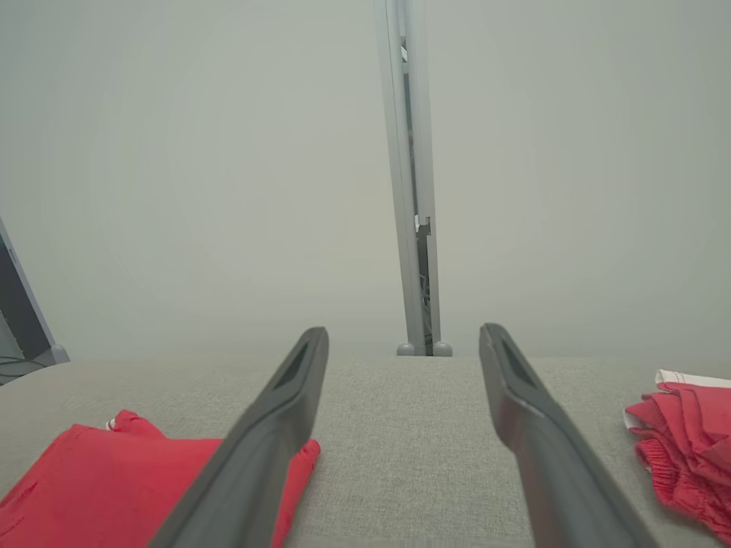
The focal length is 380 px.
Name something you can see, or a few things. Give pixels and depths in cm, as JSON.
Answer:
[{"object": "garment", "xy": [102, 480], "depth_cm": 25.9}]

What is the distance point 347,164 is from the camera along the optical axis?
713 millimetres

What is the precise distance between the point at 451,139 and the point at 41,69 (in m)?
0.815

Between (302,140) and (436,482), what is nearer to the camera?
(436,482)

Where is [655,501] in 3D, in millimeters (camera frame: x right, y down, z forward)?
(197, 154, 224)

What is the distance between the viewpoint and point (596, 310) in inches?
25.41

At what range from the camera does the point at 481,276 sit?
0.693 m

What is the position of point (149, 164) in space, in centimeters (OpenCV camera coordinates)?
(-43.1, -21.7, 80.5)

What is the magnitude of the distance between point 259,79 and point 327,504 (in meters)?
0.691

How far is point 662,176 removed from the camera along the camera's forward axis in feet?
1.864

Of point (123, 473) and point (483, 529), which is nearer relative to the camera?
point (483, 529)

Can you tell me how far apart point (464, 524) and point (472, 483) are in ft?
0.114

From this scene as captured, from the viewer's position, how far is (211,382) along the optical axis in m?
0.489

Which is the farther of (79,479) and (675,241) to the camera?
(675,241)

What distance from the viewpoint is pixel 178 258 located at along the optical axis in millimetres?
854

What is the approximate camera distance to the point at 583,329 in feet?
2.164

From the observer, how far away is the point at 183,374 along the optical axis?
1.715 ft

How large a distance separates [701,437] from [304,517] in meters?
0.274
